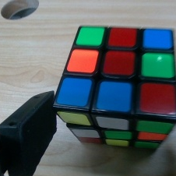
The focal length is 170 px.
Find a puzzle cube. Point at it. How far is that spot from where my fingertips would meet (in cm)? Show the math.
Where the fingertips would meet: at (118, 106), depth ≈ 11.2 cm
Puzzle cube: at (119, 78), depth ≈ 7.7 cm
Forward = object depth − fingertip depth = 7.7 − 11.2 = -3.5 cm
Right of the fingertips ≈ -0.2 cm
Down from the fingertips ≈ -1.5 cm
Total distance = √(forward² + right² + down²) = √((-3.5)² + (-0.2)² + (-1.5)²) = 3.8 cm
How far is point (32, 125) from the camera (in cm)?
7.1
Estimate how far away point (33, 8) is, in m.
0.233
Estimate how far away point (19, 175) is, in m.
0.067
